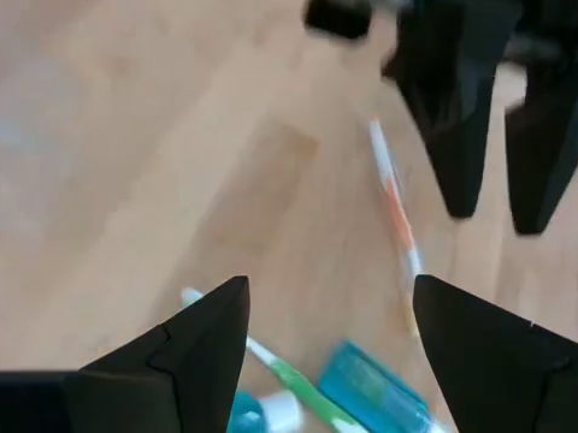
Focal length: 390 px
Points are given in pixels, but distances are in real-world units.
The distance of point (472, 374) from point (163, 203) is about twenty centimetres.
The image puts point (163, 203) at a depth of twenty-four centimetres.
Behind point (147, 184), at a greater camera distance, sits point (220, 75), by five centimetres.
